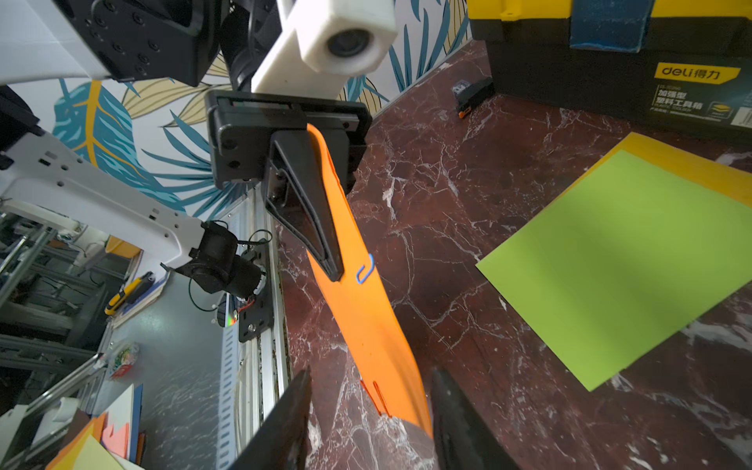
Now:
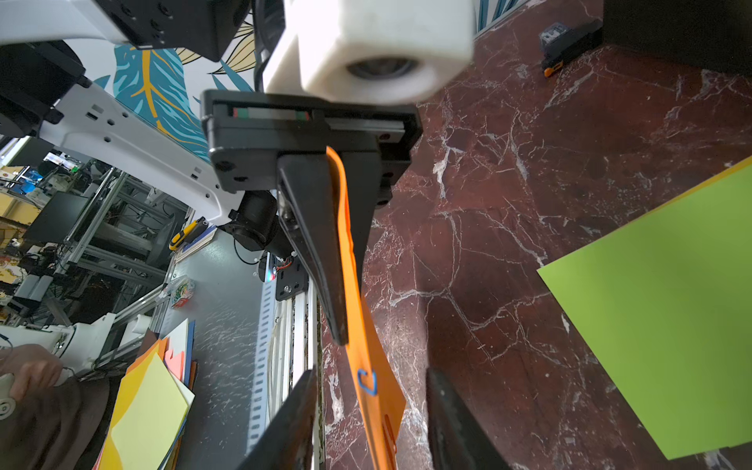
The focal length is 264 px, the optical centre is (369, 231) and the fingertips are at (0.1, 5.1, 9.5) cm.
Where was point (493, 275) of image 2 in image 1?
[442, 276]
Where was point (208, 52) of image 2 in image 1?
[189, 80]
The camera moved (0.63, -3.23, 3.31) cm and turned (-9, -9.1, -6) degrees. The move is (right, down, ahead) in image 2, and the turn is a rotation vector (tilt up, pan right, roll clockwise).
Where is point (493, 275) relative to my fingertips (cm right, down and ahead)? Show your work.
Match in image 1: (442, 276)
Lens distortion: small
Without the rotation = (442, 276) rotated by (9, 9.1, 6) degrees = (485, 245)
Disparity in y = 245 − 275 = -30 px
Pixels from centre = 245 − 231 = 14 px
Depth = (focal length × move down − pixels from centre × move ahead) ÷ disparity = (264 × (-3.23) − 14 × 3.31) ÷ (-30) = (-852.72 − 46.34) ÷ (-30) = -899.06 ÷ (-30) = 30.0 cm
Right of the camera ≈ 14.1 cm
Down from the camera ≈ 4.6 cm
From the fingertips = (right, down, depth) − fingertips = (14.1, 4.6, 30.0) − (0.1, 5.1, 9.5) = (14.0, -0.5, 20.5) cm
Would the fingertips close on that exact spot? no
